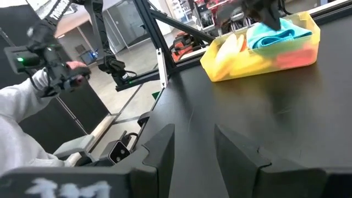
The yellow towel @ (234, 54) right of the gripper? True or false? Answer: True
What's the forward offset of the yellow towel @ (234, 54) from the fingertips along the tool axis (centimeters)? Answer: 33
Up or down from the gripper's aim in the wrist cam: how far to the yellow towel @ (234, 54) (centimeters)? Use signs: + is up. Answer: +1
